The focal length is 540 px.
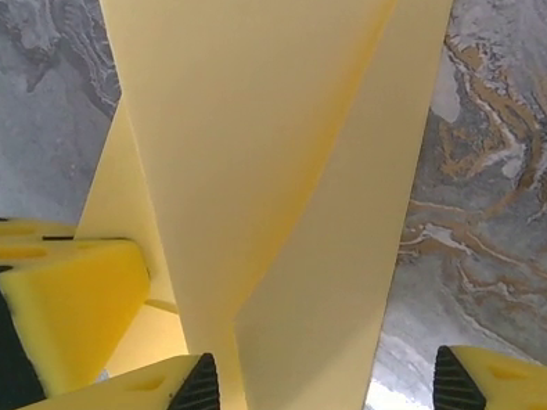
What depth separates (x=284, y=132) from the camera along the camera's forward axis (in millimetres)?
123

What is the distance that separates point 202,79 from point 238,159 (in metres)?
0.020

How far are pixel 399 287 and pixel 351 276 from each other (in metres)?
0.012

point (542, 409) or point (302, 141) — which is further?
point (302, 141)

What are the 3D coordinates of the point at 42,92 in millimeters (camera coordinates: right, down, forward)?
(-78, -38, 186)

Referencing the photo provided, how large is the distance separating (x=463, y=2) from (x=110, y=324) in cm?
11.0

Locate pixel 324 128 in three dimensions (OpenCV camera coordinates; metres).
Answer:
(0.012, -0.018, 0.122)

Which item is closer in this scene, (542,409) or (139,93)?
(542,409)

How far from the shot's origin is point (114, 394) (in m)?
0.079

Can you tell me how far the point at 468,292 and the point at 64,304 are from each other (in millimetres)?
88

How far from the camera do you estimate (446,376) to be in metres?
0.086

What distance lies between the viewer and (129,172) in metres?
0.138

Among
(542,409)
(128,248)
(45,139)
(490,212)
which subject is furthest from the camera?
(45,139)

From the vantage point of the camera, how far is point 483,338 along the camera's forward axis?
12.0 centimetres

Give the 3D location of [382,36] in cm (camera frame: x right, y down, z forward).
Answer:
(2.4, -3.8, 11.7)

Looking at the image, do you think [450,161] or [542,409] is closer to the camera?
[542,409]

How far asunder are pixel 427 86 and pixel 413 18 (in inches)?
0.61

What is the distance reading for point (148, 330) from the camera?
14.8 cm

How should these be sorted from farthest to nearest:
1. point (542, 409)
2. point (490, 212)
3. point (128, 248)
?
point (128, 248) > point (490, 212) > point (542, 409)

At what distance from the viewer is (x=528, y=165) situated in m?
0.112

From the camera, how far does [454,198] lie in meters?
0.121

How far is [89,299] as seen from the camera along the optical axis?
125 mm

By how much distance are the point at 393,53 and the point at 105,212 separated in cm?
8.1
